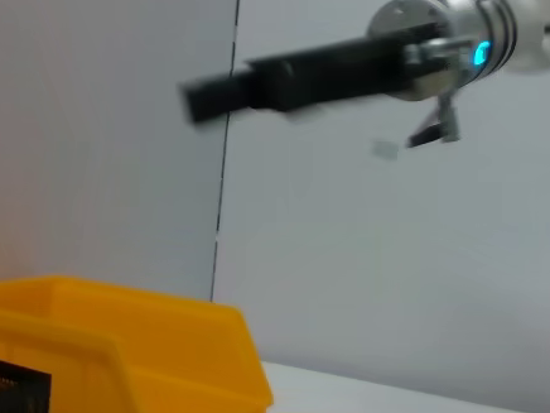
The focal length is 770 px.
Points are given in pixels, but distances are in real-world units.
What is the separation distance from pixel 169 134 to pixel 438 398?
40.2cm

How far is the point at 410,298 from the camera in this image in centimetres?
88.0

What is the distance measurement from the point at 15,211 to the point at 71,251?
8.5 cm

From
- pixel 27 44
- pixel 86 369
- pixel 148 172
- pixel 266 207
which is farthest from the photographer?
pixel 266 207

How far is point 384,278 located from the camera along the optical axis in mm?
891

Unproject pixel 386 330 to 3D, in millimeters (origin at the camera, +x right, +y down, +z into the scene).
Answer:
(129, 143, 889)

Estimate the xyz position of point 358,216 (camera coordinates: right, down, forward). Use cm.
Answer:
(9.9, 1.2, 90.3)

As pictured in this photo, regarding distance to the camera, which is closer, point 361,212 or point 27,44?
point 27,44

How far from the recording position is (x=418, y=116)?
878mm

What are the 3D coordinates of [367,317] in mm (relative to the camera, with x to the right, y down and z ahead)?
(108, 130, 897)

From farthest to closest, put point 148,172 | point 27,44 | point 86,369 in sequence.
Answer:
point 148,172 > point 27,44 > point 86,369

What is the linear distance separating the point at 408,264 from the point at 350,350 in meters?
0.12

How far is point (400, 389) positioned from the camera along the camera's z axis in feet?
2.75

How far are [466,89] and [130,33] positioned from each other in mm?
371

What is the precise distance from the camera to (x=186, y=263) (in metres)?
0.91

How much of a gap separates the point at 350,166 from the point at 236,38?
21.9cm

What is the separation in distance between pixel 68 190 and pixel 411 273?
1.316 ft

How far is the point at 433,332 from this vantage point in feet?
2.86

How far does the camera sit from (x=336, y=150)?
2.996ft

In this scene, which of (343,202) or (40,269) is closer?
(40,269)

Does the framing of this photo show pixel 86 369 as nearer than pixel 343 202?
Yes

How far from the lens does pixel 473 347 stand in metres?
0.86

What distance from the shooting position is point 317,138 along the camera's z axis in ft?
3.02
